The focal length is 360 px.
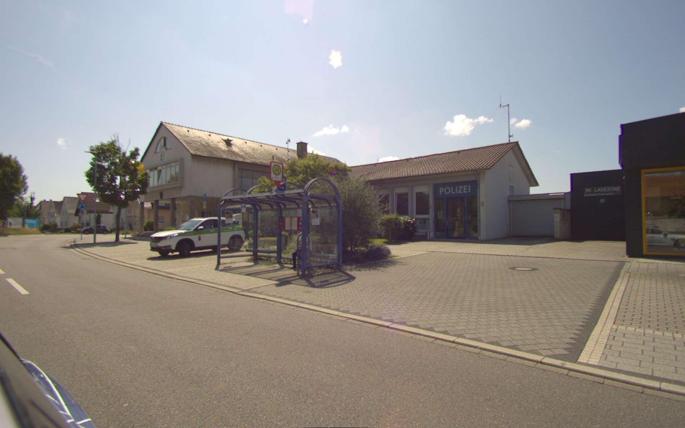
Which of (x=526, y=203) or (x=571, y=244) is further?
(x=526, y=203)

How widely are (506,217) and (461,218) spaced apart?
2996mm

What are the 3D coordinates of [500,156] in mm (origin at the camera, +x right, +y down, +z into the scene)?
(9743, -3286, 21218)

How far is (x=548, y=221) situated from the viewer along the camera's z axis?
22.3 meters

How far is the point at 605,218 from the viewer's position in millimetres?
20271

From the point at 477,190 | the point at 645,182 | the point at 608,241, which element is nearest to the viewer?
the point at 645,182

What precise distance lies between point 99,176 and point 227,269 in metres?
22.1

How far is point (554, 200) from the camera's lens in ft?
72.4

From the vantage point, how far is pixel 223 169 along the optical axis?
1342 inches

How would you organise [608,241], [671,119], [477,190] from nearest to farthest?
[671,119] < [608,241] < [477,190]

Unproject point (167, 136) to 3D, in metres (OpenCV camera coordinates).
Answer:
(-16.61, -7.28, 34.93)

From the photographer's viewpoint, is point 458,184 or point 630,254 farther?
point 458,184

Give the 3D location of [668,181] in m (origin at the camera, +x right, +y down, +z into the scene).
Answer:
(12.27, -1.15, 13.17)

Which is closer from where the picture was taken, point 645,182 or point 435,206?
point 645,182

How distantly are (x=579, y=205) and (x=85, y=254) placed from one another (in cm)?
2704

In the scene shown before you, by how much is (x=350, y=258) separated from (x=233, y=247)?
7.56 metres

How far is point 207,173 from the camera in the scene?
108ft

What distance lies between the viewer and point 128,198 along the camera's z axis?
27.7 m

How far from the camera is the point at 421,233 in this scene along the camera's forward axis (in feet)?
77.6

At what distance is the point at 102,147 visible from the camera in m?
26.6

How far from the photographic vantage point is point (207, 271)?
10742mm

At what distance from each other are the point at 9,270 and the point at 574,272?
16.1 metres

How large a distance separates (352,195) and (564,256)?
7.57 meters
